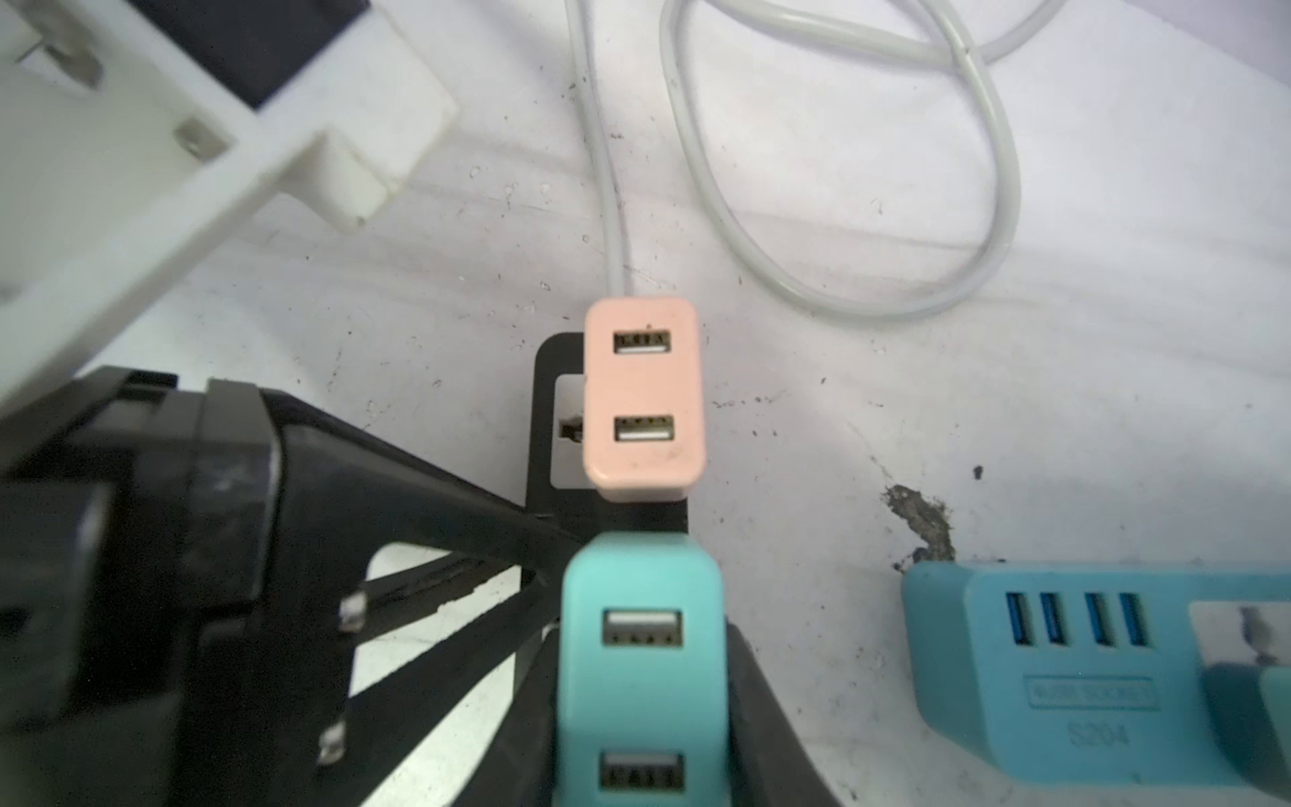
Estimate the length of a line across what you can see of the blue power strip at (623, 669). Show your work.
Physical size: about 2.5 cm
Opposite edges: (559, 669), (726, 669)
Size in pixels = 726 - 559 = 167 px
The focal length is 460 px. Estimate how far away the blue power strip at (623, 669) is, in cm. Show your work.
Depth = focal length * physical size / size in pixels = 460 * 2.5 / 167 = 6.9 cm
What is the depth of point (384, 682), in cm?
9.2
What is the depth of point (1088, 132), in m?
0.206
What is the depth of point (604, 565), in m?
0.072
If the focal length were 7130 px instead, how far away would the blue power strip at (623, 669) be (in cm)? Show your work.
Depth = focal length * physical size / size in pixels = 7130 * 2.5 / 167 = 106.7 cm
